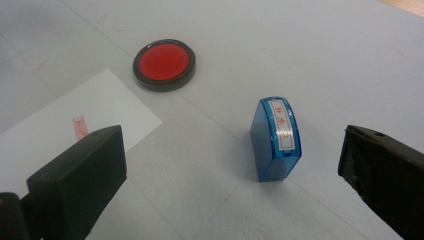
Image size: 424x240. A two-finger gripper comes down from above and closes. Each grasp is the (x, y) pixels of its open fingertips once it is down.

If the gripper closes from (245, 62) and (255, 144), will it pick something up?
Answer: No

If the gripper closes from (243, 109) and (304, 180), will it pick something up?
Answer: Yes

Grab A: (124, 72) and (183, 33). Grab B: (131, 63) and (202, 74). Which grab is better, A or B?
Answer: B

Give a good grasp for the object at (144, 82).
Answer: [[126, 78], [204, 57]]

